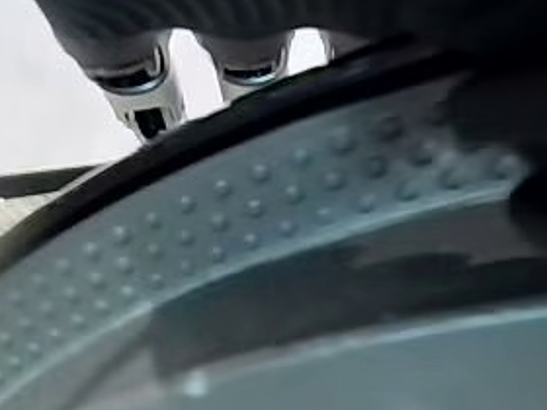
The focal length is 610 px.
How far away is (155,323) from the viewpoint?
8.9 centimetres

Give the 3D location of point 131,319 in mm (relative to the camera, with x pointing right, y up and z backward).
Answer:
(-20, -17, -90)

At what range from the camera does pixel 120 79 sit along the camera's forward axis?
0.158 meters

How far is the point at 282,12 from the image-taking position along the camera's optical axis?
82mm

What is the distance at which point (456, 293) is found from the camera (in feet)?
0.256

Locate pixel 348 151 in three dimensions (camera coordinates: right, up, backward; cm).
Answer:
(0.9, 0.6, -7.5)

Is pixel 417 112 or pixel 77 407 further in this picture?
pixel 77 407

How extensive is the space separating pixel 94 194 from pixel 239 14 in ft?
0.102

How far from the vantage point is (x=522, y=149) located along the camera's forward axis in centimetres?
6.0

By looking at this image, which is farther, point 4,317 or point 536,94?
point 4,317

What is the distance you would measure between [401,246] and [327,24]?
3.1cm

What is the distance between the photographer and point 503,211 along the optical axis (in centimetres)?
7.2

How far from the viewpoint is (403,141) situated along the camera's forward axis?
74 mm

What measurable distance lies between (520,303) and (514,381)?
0.012 meters

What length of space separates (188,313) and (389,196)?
3.4 cm

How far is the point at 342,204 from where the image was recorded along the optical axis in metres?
0.078

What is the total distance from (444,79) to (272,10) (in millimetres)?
25

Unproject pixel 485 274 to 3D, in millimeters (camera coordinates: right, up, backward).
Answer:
(28, -9, -76)

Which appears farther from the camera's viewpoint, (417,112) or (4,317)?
(4,317)

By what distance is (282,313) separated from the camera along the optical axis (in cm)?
8.4
